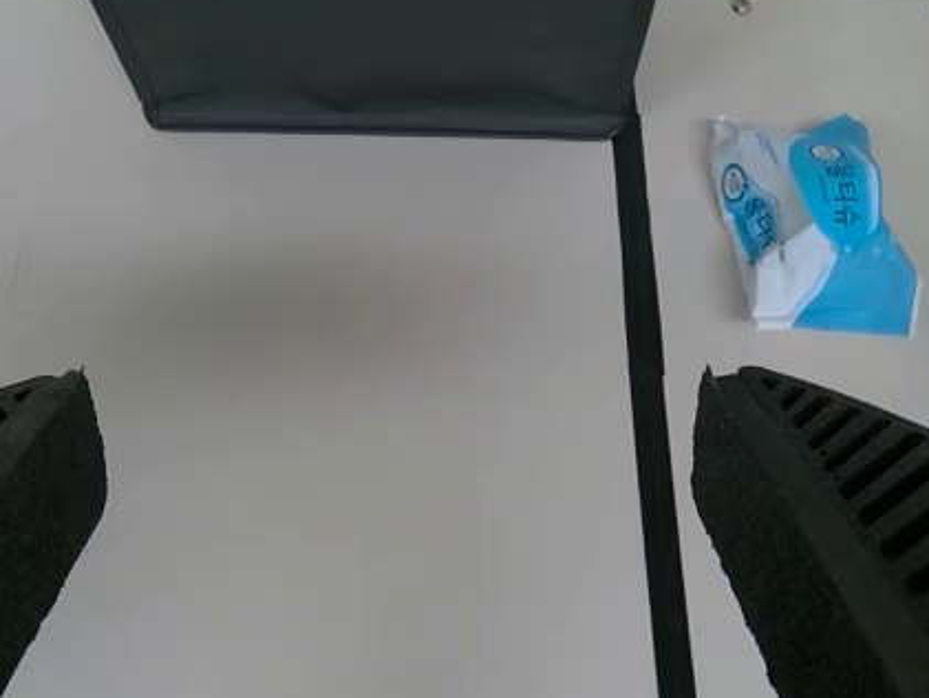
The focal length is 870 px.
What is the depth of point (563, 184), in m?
0.52
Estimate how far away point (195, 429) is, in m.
0.45
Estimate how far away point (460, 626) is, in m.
0.41
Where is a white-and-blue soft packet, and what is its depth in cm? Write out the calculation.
Position in the image: (824, 263)
Opposite edges: (736, 247), (881, 207)
Span in the image = sqrt((881 - 736)^2 + (247 - 207)^2) = 150 px
Physical span: about 7.7 cm
Distance = focal length * physical span / span in the image = 870 * 7.7 / 150 = 44.7 cm
